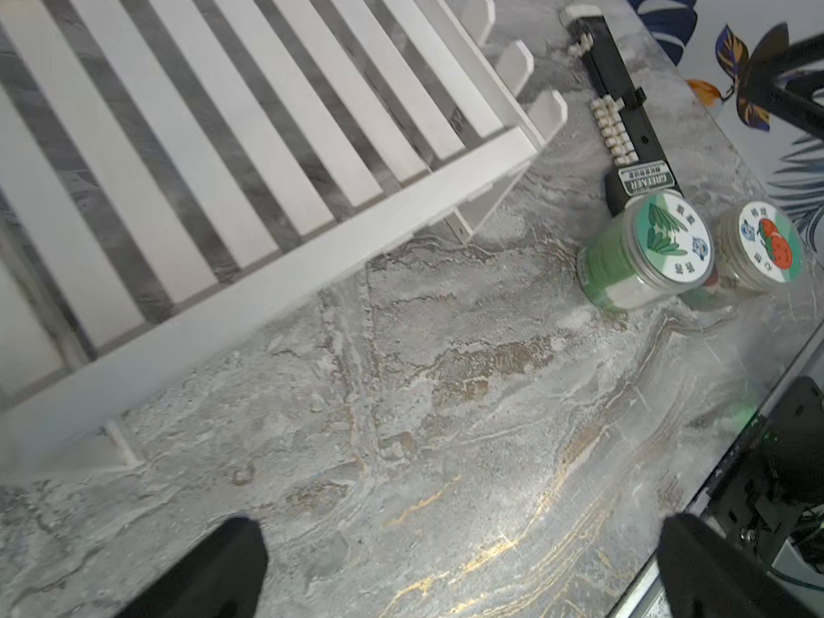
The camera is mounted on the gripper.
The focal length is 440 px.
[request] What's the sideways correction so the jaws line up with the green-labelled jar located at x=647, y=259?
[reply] 149 mm right
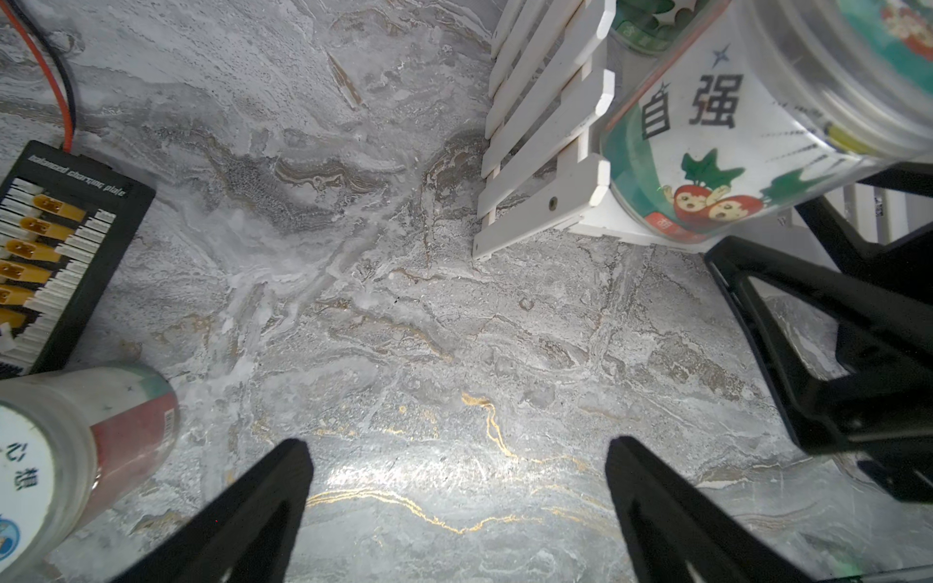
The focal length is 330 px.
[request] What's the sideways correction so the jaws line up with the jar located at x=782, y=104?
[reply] 106 mm right
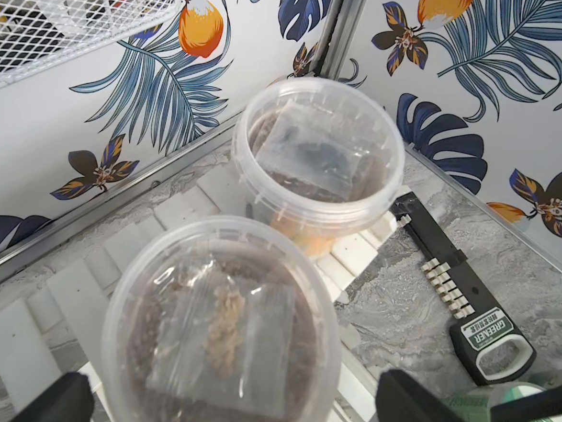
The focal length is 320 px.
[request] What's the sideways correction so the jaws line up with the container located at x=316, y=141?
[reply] 34 mm right
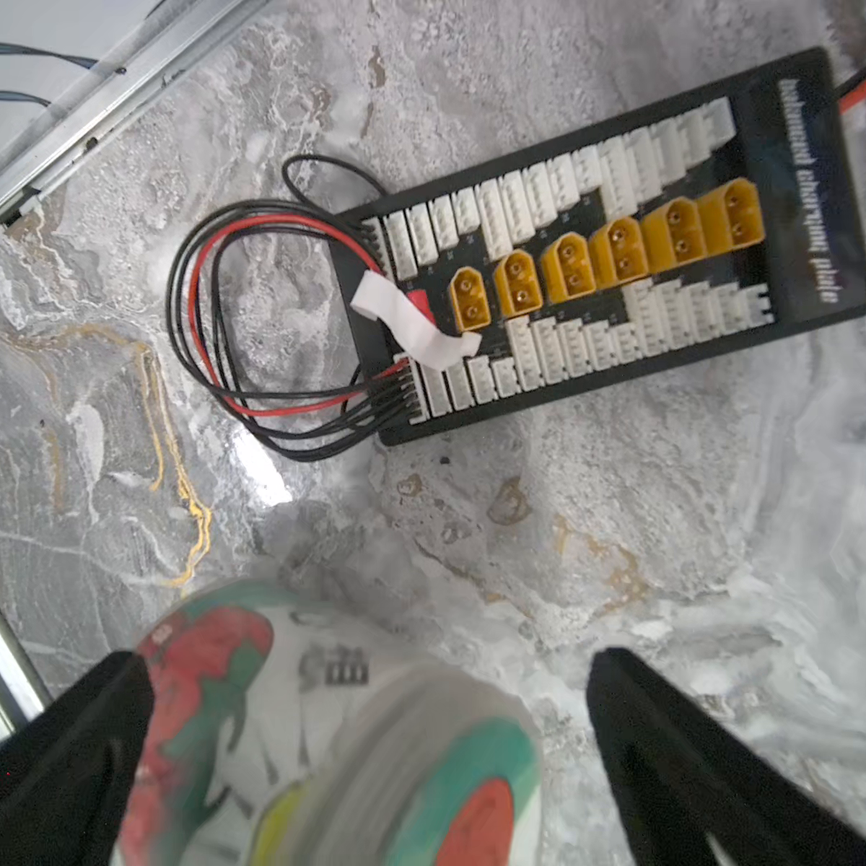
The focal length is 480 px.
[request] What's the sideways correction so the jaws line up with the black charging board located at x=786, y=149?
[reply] 109 mm right
